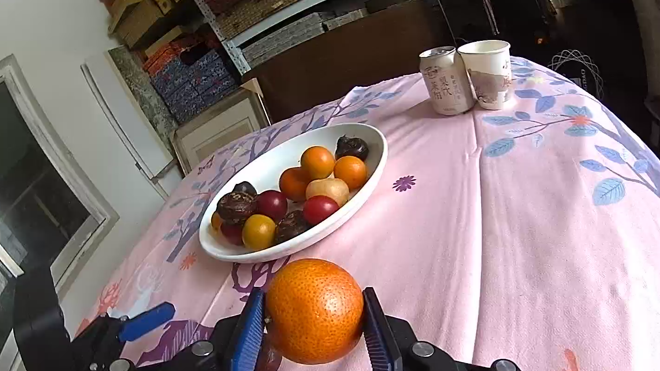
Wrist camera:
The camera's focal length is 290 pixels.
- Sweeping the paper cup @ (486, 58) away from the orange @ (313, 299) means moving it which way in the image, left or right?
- Right.
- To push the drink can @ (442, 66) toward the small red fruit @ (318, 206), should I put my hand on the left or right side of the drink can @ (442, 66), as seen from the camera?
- Right.
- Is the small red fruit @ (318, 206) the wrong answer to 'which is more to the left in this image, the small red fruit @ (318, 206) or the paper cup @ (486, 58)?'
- No.
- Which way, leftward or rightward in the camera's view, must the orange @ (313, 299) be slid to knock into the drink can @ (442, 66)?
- Rightward.
